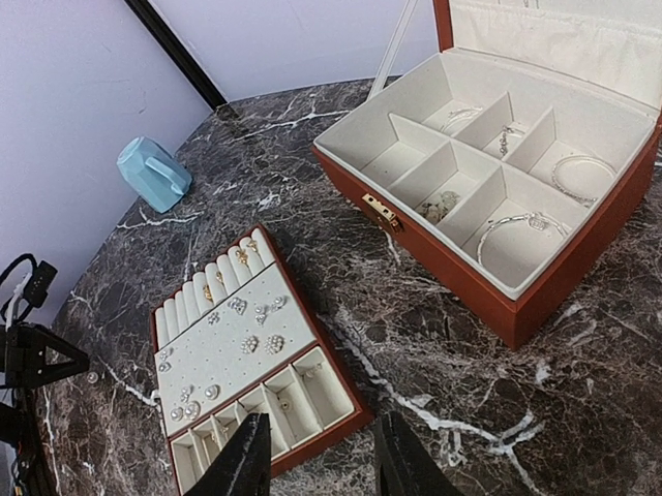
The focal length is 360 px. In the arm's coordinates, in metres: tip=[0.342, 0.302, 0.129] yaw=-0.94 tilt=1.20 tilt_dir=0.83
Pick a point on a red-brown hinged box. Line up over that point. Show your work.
Red-brown hinged box: pixel (242, 345)
Going straight down, the gripper lands at: (415, 460)
Gap right in the image ≈ -0.114 m
Gap up in the image ≈ 0.090 m
Image right, in the arm's axes = (cos(yaw), sin(yaw)) = (cos(-0.94), sin(-0.94)) = (0.590, -0.808)
Image up, in the arm's axes = (-sin(yaw), cos(yaw)) = (0.808, 0.590)
Move = gap right × image right + gap up × image up = -0.114 × (0.590, -0.808) + 0.090 × (0.808, 0.590) = (0.005, 0.145) m
Target = tip + move = (0.342, 0.302) + (0.005, 0.145) = (0.347, 0.447) m
Length of the move = √(0.005² + 0.145²) = 0.145 m
Already lined up (within 0.02 m)? 0.145 ≥ 0.02, so no
